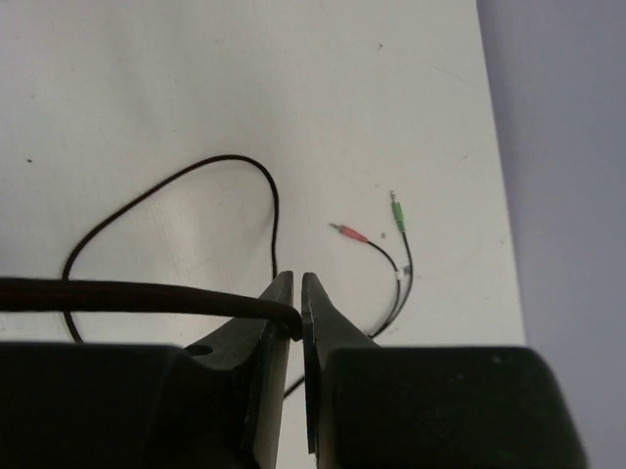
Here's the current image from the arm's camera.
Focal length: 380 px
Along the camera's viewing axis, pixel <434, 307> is 47 cm out.
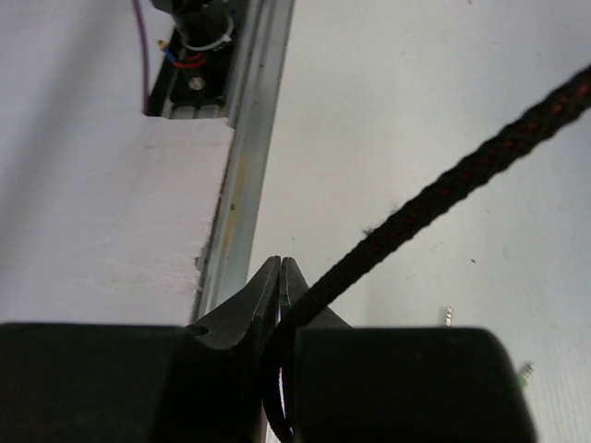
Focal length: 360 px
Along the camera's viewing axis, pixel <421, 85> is 37 cm out.
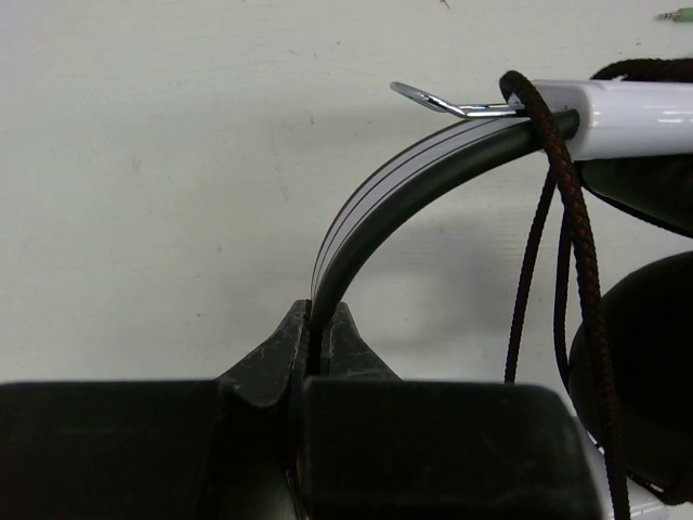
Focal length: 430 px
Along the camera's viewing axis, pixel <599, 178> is 13 cm out.
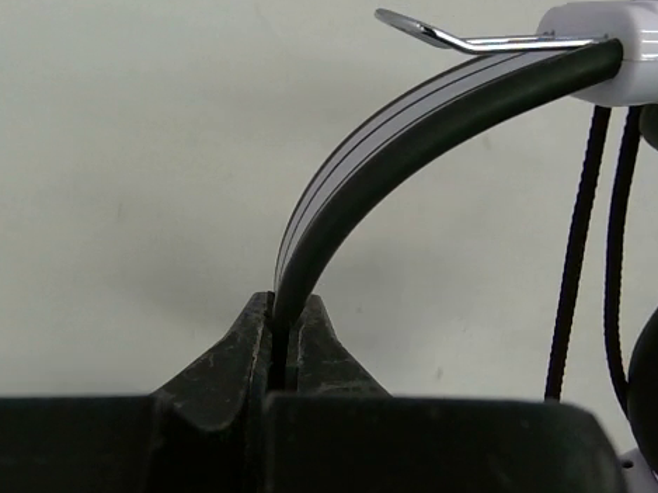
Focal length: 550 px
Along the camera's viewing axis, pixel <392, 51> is 43 cm out.
